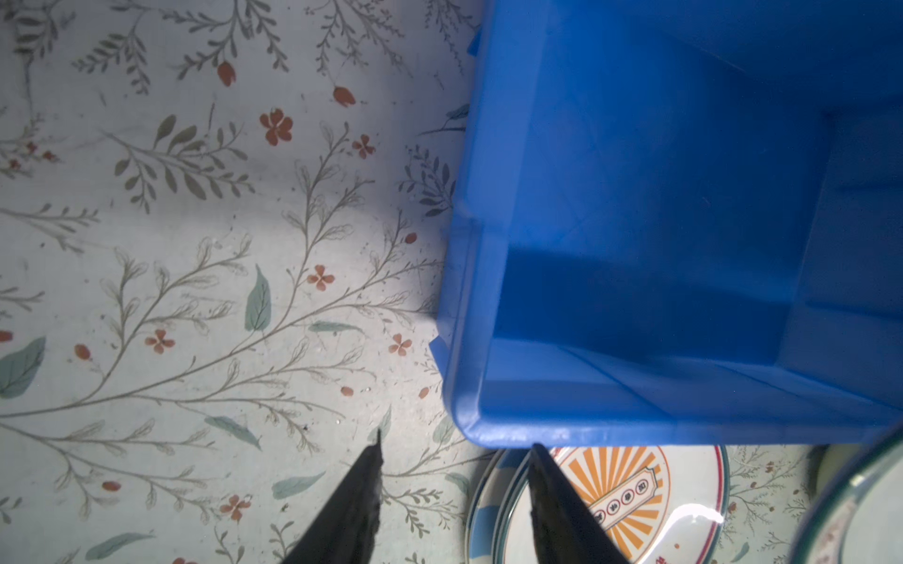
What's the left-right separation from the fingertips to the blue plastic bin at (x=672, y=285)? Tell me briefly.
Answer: Should be 17.9 cm to the right.
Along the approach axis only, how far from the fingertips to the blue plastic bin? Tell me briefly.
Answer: About 16.1 cm along the axis.
